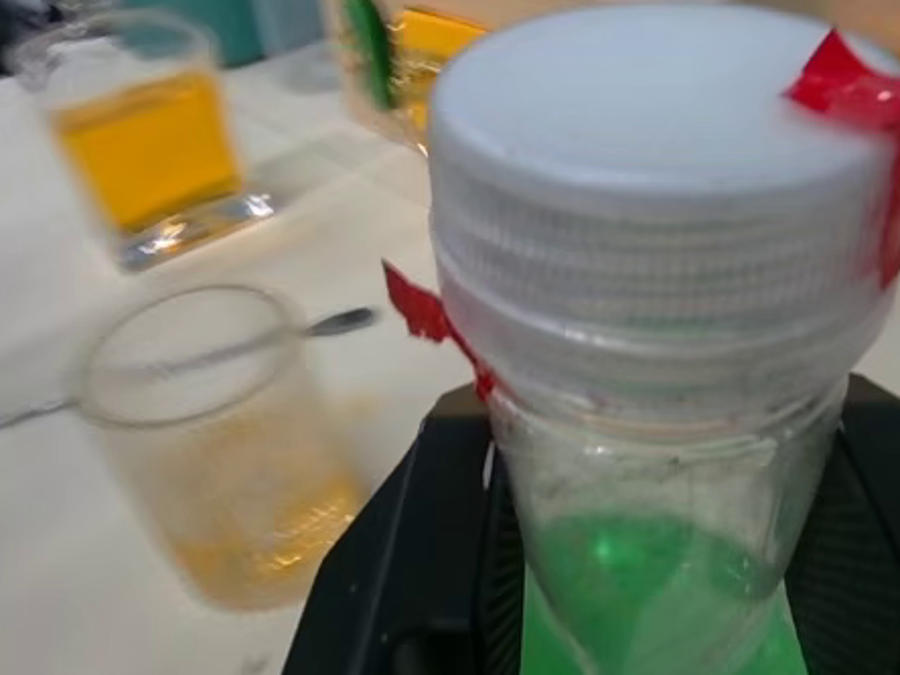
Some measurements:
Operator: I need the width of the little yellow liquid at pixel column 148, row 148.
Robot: 7.5 cm wide.
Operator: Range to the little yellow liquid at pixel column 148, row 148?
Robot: Close to 41.9 cm.
